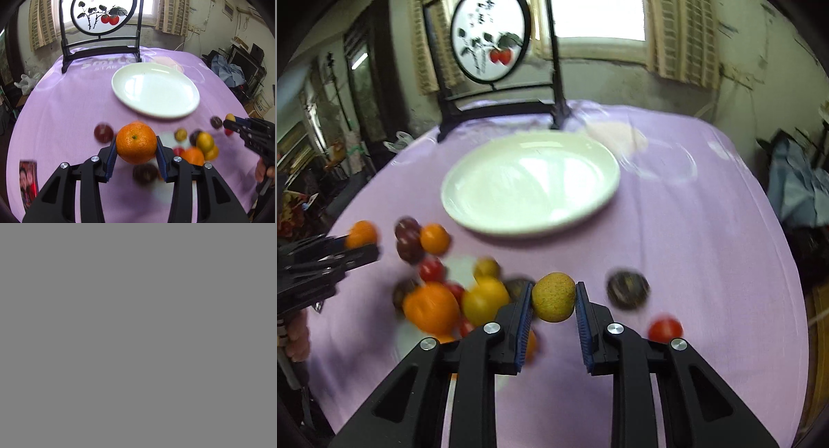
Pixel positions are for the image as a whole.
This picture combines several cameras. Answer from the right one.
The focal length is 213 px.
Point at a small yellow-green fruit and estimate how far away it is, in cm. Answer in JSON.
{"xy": [553, 302], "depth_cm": 9.9}
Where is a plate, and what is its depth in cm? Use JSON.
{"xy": [531, 182], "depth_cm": 30.8}
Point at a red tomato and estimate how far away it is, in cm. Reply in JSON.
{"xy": [666, 329], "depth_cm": 14.1}
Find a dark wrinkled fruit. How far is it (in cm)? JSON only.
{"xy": [628, 289], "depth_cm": 17.5}
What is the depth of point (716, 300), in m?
0.164
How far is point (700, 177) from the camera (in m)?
0.283
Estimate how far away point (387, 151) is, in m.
1.176
